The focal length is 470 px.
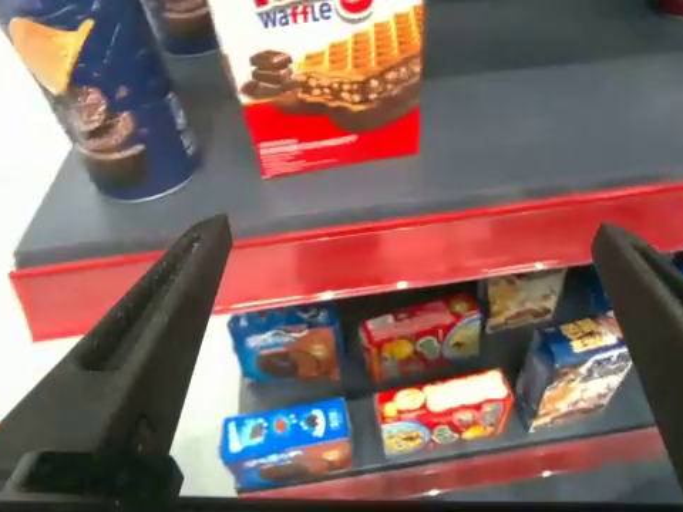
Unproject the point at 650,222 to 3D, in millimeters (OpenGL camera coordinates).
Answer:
(168, 18, -241)

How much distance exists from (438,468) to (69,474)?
490 mm

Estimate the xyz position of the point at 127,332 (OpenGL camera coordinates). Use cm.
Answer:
(-4.1, -1.5, -9.3)

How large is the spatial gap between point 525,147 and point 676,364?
195 mm

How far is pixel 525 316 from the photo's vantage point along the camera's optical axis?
576 mm

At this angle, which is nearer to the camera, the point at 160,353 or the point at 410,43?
the point at 160,353

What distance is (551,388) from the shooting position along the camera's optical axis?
43.9cm

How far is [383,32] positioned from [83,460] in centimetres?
20.6

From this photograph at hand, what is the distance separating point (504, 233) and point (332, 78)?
0.117m

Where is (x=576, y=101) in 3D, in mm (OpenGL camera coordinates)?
(149, 98, -285)

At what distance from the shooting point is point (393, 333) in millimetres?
517

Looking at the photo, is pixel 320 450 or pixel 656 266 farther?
pixel 320 450

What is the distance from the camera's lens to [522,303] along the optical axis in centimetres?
55.9

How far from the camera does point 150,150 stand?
9.63 inches

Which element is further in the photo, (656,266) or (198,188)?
(198,188)

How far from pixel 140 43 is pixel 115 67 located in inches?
0.65

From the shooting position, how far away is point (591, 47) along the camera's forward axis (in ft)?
1.083

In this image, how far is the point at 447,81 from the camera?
1.037 ft

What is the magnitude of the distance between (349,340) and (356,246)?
1.185ft

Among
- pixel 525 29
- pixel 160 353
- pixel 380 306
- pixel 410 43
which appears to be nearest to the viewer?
pixel 160 353

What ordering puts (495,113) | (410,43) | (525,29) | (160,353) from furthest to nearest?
(525,29) > (495,113) > (410,43) > (160,353)

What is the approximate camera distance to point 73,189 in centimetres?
27.3

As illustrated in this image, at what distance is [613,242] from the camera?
112 millimetres
